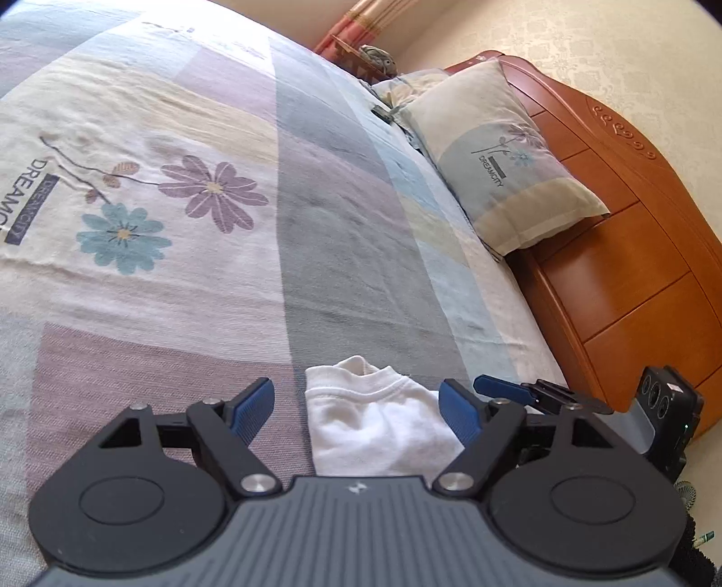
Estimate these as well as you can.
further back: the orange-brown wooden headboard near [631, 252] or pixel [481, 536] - the orange-brown wooden headboard near [631, 252]
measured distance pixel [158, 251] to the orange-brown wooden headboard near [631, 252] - 98 cm
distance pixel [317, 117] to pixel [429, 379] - 50 cm
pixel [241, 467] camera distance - 6 cm
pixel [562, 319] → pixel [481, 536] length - 86 cm
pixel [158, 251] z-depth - 21 cm
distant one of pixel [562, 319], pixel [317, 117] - pixel [562, 319]
